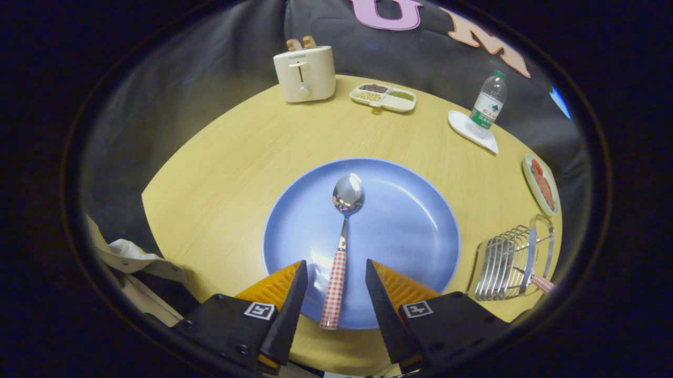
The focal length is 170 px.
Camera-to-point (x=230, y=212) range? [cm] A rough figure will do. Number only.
21
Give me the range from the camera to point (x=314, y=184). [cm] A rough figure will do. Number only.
21
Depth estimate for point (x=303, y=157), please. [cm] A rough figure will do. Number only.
26
